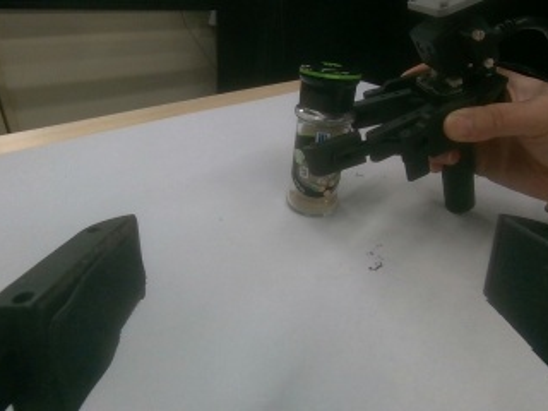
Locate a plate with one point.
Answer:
I can't tell, because I don't see any plate.
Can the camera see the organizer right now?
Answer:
No
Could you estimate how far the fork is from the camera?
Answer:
I can't answer that: there isn't a fork in the photo.
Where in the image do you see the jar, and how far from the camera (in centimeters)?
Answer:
x=322, y=136, 25.0 cm
